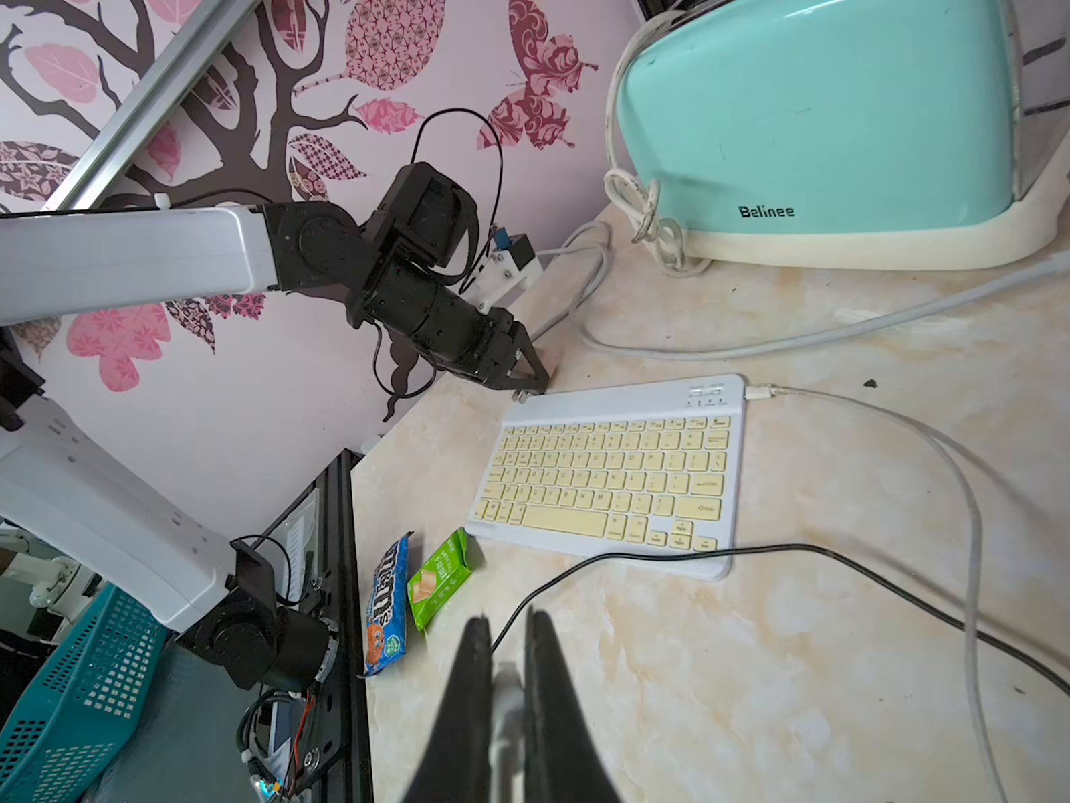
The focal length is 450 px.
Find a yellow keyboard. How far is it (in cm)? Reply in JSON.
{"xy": [620, 478], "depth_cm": 37.3}
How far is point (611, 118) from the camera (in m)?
0.369
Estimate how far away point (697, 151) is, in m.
0.355
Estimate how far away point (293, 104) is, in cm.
52.9
